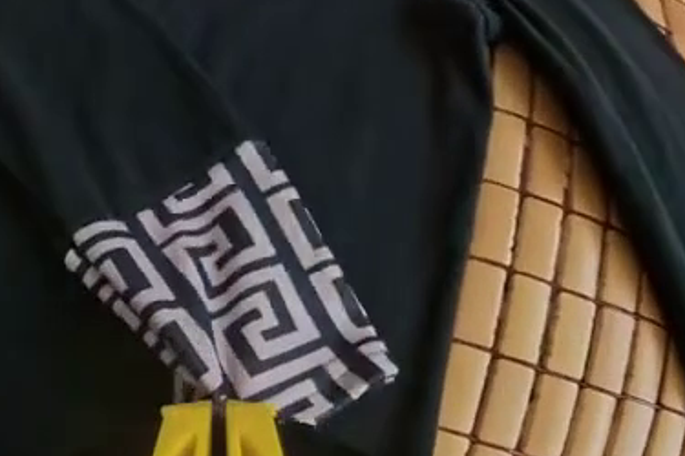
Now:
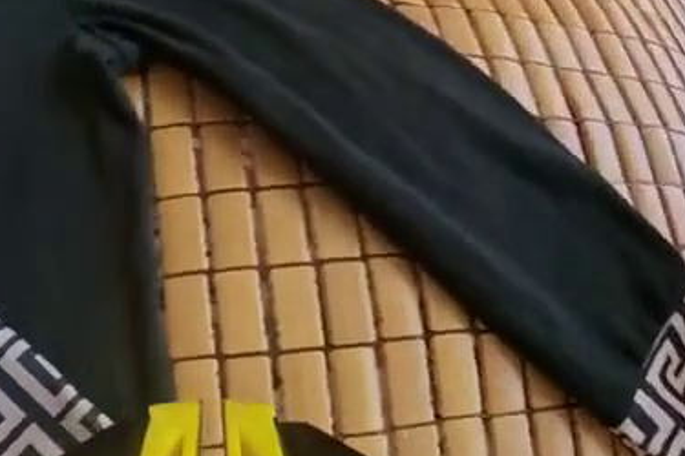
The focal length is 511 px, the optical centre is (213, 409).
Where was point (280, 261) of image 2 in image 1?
[569, 287]
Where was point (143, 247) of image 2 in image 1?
[464, 218]
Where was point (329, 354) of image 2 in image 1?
[581, 390]
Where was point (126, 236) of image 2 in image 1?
[448, 201]
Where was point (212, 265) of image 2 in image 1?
[513, 264]
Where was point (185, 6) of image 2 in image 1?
[542, 2]
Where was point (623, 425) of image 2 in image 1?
out of view
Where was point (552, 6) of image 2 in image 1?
out of view
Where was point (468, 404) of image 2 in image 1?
out of view
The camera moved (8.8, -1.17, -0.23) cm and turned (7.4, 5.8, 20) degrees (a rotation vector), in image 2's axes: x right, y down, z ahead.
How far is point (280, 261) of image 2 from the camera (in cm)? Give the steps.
Match in image 1: (569, 287)
Lens distortion: too large to triangulate
Estimated depth ≈ 22.3 cm
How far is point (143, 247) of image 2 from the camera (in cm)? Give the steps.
Match in image 1: (464, 218)
Lens distortion: too large to triangulate
Estimated depth ≈ 22.1 cm
